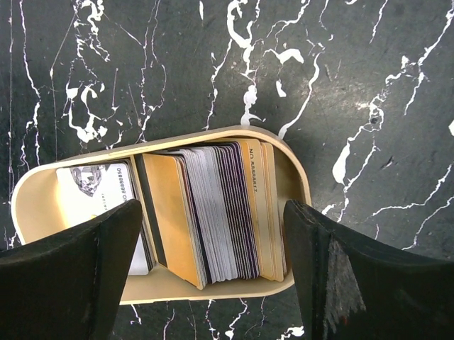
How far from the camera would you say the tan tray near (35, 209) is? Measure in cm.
19.0 centimeters.

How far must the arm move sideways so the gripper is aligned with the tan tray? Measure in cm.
I'd say 12.3 centimeters left.

